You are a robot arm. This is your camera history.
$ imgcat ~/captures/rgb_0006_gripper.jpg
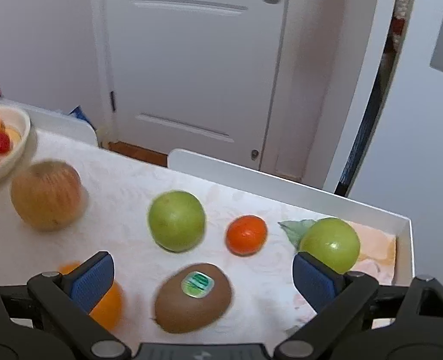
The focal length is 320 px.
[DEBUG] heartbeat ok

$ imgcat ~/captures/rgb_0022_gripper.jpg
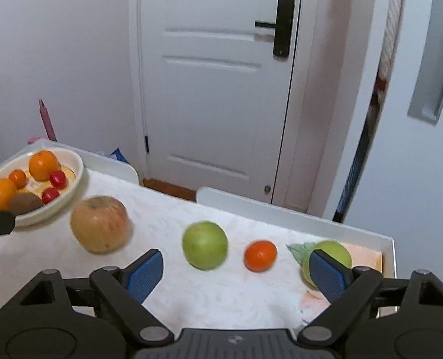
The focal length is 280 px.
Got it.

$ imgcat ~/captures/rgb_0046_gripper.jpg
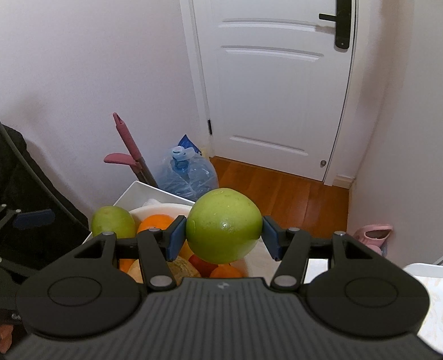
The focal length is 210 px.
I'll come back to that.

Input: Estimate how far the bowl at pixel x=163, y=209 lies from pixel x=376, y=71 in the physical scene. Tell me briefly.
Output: Straight-line distance, pixel x=376, y=71 to the bowl at pixel x=163, y=209: 99.4cm.
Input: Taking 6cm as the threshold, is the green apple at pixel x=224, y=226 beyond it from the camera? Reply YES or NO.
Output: YES
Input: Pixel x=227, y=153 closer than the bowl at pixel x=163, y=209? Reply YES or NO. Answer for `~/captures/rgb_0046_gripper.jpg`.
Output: NO
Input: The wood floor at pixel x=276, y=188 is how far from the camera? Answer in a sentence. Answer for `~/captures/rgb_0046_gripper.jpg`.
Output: Seen from the camera, the wood floor at pixel x=276, y=188 lies at a depth of 129.2cm.
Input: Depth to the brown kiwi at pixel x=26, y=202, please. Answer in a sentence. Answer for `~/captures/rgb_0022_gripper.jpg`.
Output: By my estimate, the brown kiwi at pixel x=26, y=202 is 32.6cm from the camera.
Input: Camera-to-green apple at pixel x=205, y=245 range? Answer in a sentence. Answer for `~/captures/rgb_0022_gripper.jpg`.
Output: The green apple at pixel x=205, y=245 sits 29.4cm from the camera.
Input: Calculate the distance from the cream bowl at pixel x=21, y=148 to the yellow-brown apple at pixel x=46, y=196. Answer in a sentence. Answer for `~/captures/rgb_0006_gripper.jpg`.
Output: A straight line from the cream bowl at pixel x=21, y=148 to the yellow-brown apple at pixel x=46, y=196 would be 13.9cm long.
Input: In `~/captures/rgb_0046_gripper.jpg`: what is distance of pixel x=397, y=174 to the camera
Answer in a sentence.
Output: The photo places pixel x=397, y=174 at a depth of 54.1cm.
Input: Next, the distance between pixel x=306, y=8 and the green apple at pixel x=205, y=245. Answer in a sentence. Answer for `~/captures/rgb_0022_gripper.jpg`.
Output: The straight-line distance between pixel x=306, y=8 and the green apple at pixel x=205, y=245 is 100.7cm.
